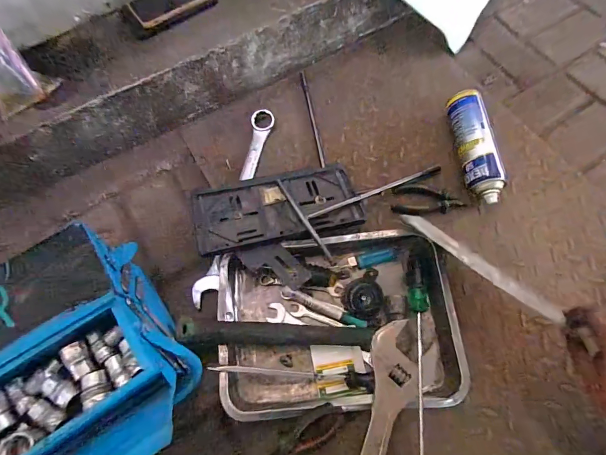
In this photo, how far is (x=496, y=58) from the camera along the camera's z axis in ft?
2.620

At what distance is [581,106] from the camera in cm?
70.6

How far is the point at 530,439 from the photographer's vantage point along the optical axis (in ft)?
1.624

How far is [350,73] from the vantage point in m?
0.753

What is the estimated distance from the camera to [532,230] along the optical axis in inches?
24.44

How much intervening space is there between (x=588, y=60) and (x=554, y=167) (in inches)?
14.49

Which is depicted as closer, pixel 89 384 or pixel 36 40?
pixel 89 384

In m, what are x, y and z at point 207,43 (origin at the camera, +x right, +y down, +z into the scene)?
(-0.183, -0.353, 0.663)

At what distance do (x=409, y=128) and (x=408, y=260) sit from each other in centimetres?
28.8

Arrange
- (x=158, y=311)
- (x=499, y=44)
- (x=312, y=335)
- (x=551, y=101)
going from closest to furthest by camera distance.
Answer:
(x=158, y=311), (x=312, y=335), (x=551, y=101), (x=499, y=44)

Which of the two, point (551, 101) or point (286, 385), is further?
point (551, 101)

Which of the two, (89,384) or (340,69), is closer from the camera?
(89,384)

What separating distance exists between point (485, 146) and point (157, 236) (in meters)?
0.625

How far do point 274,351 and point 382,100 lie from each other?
56.6 cm

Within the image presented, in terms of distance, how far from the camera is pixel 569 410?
0.497 m

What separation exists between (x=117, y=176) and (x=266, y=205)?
0.949 feet

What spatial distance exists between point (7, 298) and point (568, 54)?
1164mm

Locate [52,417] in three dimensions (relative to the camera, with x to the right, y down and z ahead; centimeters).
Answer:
(-26.2, 19.9, 36.0)

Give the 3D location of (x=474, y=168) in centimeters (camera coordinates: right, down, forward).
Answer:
(30.6, -10.6, 61.7)

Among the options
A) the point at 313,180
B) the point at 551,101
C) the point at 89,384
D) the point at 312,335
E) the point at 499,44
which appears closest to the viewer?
the point at 89,384

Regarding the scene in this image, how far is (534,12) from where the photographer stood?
865mm

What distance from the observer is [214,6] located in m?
0.657

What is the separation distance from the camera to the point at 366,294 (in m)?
0.555
